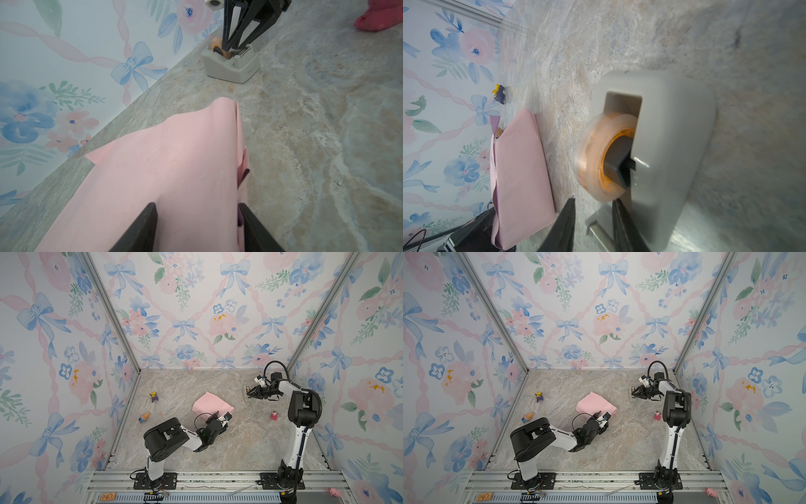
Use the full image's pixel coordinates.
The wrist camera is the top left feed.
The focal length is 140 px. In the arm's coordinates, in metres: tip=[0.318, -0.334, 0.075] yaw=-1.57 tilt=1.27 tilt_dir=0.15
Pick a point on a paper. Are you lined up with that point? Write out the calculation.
Paper: pixel (163, 163)
Where the gripper would land if lowered vertically: (198, 207)
Offset right in the image ~ -0.026 m
Offset up in the image ~ 0.031 m
Image right, in the arm's axes = (cos(yaw), sin(yaw)) = (cos(-1.57), sin(-1.57)) = (0.001, -1.000)
Image up, in the arm's axes = (-sin(yaw), cos(yaw)) = (1.000, 0.001)
Move = offset right * image right + offset up * image up = -0.026 * (0.001, -1.000) + 0.031 * (1.000, 0.001) = (0.031, 0.026) m
Target = tip + move = (0.318, -0.334) + (0.031, 0.026) = (0.349, -0.308) m
Length of the move = sqrt(0.031**2 + 0.026**2) = 0.040 m
Lined up (within 0.02 m)? 0.040 >= 0.02, so no
